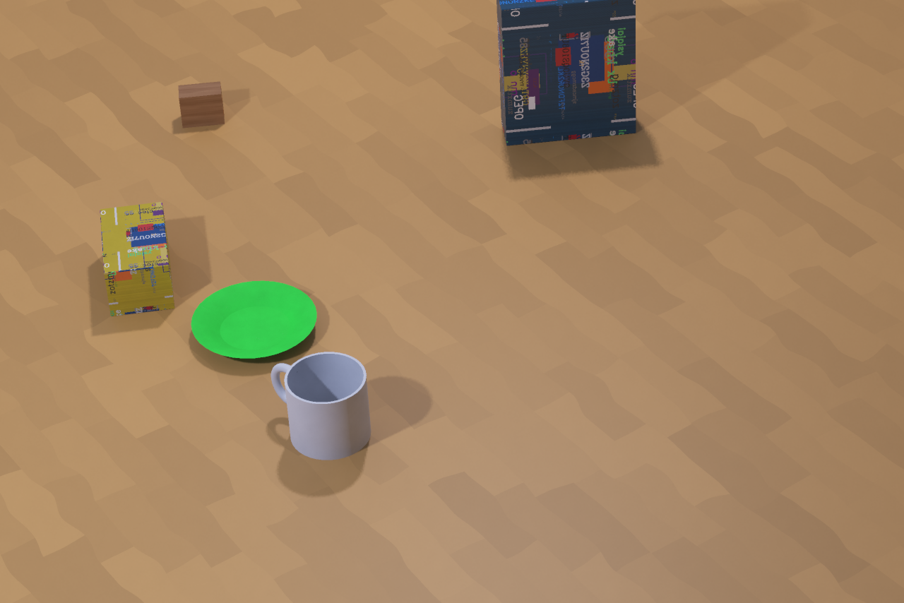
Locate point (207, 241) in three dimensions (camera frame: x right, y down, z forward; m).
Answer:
(-0.304, -0.074, 3.233)

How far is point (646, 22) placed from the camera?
359.5 cm

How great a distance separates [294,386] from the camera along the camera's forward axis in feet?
9.571

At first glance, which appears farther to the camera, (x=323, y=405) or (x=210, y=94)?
(x=210, y=94)

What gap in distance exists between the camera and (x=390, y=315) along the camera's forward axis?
3.099m

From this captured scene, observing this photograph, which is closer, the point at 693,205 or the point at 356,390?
the point at 356,390

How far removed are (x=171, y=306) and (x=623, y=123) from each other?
25.73 inches

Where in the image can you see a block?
[201, 104]

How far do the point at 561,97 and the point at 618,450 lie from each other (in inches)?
24.38

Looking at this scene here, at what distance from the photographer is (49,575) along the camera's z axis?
2769 mm

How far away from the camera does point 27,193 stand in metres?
3.335

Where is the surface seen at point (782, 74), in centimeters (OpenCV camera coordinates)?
(44.1, -30.3, 347.5)

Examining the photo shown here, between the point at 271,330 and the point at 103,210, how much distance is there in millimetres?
276

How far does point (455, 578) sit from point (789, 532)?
14.16 inches

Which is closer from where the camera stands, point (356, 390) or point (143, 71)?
point (356, 390)

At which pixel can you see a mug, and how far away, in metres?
[325, 404], 2.847 metres

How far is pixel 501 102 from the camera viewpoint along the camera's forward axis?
11.079ft

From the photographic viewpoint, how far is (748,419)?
2.919 m

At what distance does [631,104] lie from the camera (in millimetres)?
3352
